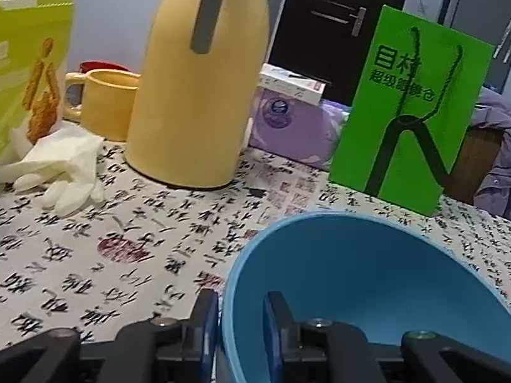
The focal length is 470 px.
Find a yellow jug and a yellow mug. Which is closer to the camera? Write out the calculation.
Yellow jug: at (208, 40), depth ≈ 47.4 cm
Yellow mug: at (103, 111), depth ≈ 61.9 cm
Depths: 47.4 < 61.9
Closer: yellow jug
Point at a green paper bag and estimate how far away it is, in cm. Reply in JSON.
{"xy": [421, 77], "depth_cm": 63.5}
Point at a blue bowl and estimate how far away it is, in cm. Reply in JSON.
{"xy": [369, 273], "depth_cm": 22.1}
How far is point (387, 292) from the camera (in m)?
0.222
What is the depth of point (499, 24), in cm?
279.4
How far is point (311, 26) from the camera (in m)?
4.913
